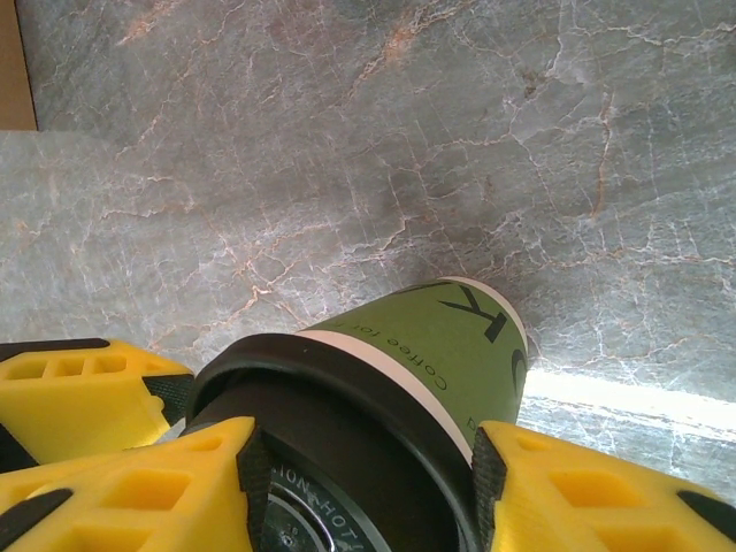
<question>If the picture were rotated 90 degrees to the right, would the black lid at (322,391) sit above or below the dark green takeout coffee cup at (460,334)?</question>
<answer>above</answer>
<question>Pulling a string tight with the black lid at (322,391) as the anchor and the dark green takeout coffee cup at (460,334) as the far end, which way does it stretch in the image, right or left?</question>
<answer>right</answer>
